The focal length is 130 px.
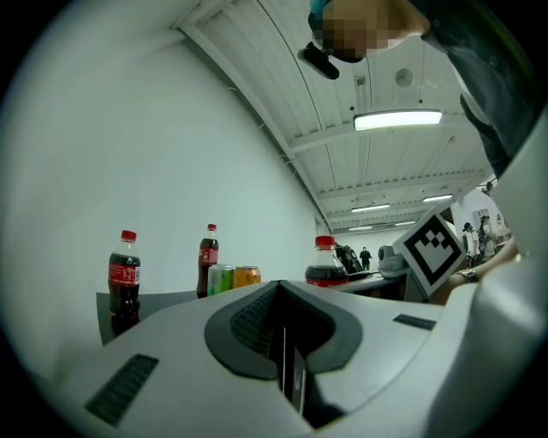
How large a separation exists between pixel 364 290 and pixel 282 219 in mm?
1568

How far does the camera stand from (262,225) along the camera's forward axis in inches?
49.46

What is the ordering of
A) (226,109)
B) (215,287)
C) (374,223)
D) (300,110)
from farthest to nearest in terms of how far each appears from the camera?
(374,223) → (300,110) → (226,109) → (215,287)

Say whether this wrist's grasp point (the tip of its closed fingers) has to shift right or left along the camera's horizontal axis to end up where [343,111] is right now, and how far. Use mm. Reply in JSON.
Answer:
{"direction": "right", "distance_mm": 858}

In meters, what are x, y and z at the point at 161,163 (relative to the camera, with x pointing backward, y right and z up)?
(-0.495, -0.570, 0.271)

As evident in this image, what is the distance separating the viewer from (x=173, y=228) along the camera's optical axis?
0.54 m

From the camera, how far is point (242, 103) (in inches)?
45.22

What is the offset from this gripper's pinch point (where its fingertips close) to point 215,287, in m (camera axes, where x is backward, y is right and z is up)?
(-0.144, -0.142, -0.101)

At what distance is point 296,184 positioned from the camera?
8.075ft

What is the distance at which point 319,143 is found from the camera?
1.61m

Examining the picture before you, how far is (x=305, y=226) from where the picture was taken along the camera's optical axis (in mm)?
2662

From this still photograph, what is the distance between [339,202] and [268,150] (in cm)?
301.2

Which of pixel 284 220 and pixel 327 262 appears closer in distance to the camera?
pixel 327 262

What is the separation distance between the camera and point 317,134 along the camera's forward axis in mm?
1596

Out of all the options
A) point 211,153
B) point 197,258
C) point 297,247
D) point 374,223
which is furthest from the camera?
point 374,223

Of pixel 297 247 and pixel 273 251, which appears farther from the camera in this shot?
pixel 297 247

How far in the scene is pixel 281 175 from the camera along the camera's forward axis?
6.048 ft

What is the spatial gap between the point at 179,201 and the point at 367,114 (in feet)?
5.87

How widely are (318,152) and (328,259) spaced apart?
229.7cm

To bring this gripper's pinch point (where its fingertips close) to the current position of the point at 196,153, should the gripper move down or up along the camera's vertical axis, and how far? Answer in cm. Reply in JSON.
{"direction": "up", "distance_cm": 45.5}

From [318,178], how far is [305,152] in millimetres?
880

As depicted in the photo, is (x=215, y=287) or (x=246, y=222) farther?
(x=246, y=222)

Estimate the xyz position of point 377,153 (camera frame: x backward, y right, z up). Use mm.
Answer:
(-1815, 1798, 1146)

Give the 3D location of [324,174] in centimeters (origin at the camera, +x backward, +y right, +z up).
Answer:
(-259.5, 104.9, 92.0)

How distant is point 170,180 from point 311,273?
74.5 centimetres

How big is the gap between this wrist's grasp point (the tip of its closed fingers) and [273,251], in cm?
131.8

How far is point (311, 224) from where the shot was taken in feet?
10.42
